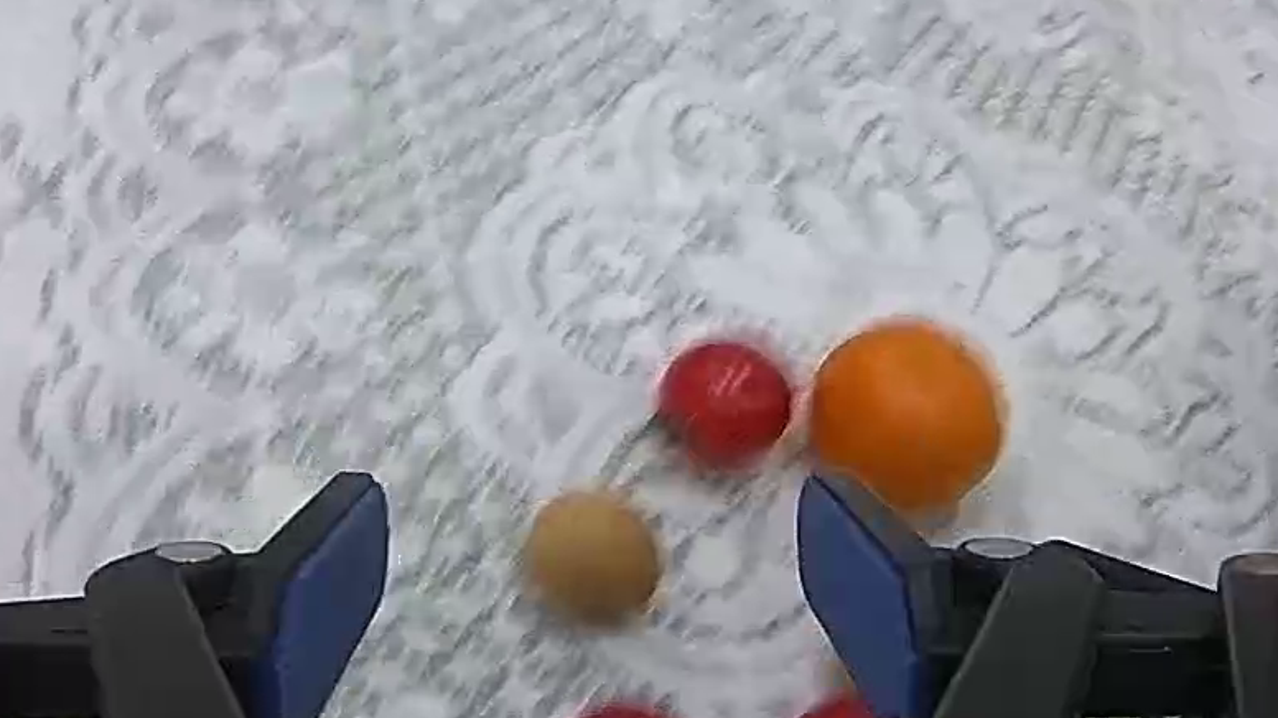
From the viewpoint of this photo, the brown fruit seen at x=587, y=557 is 24 centimetres away.
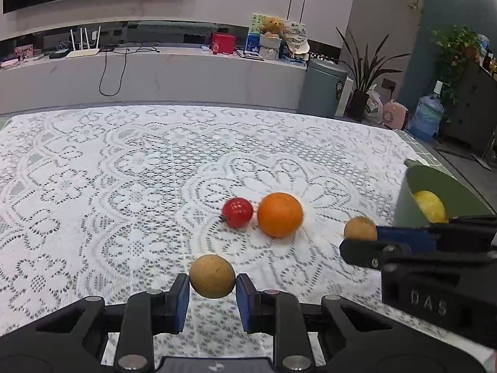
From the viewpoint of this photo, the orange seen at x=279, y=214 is 26 centimetres away.
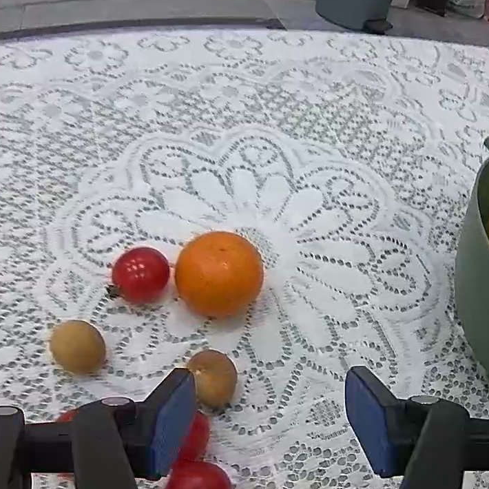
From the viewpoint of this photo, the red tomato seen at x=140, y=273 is 27 centimetres away.
